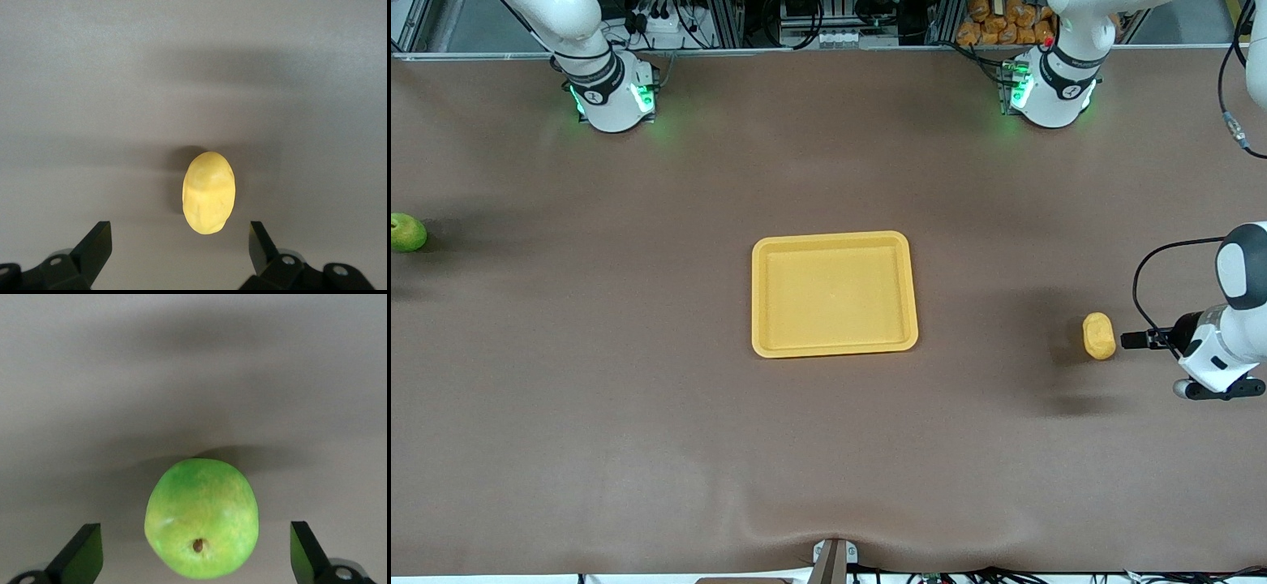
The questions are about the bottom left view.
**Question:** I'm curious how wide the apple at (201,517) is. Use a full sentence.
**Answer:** Edge to edge, the apple at (201,517) spans 8.0 centimeters.

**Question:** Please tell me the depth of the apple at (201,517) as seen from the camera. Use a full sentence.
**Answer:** Measured from the camera, the apple at (201,517) is 20.8 centimeters away.

